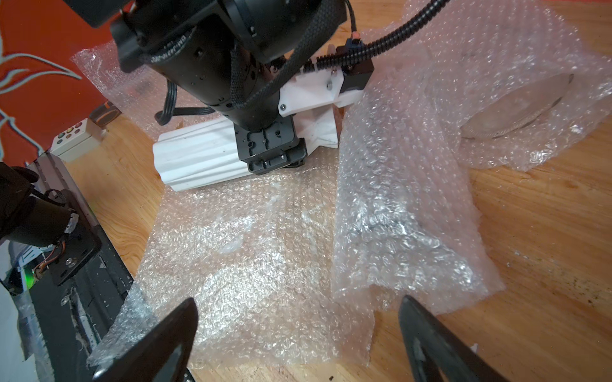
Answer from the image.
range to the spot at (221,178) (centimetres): 29.5
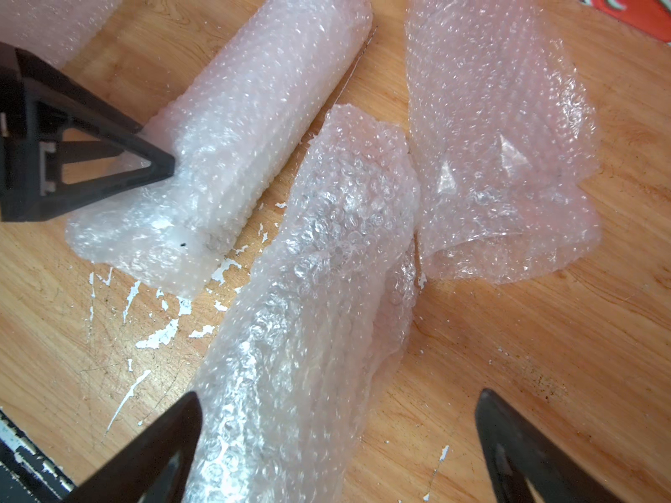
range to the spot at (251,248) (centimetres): 27.5
